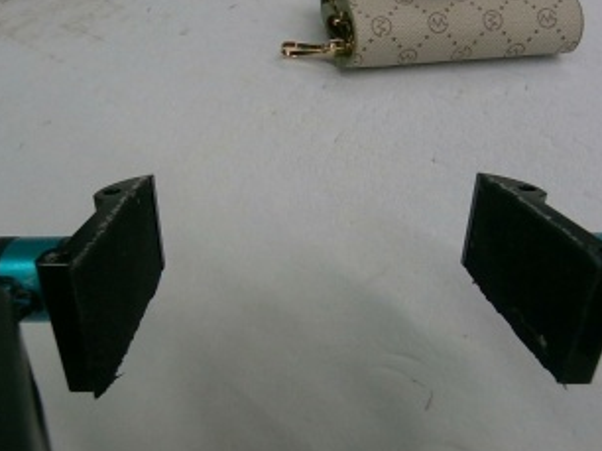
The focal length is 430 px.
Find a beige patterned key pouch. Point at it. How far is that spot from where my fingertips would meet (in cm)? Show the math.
Where the fingertips would meet: at (312, 257), depth ≈ 11.2 cm
Beige patterned key pouch: at (394, 26), depth ≈ 17.5 cm
Ahead = object depth - fingertip depth = 17.5 - 11.2 = 6.3 cm
Right of the fingertips ≈ 3.9 cm
Down from the fingertips ≈ -9.0 cm
Straight-line distance = √(ahead² + right² + down²) = √(6.3² + 3.9² + (-9.0)²) = 11.7 cm
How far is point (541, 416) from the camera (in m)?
0.108
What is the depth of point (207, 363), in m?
0.118
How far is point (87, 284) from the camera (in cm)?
7.4
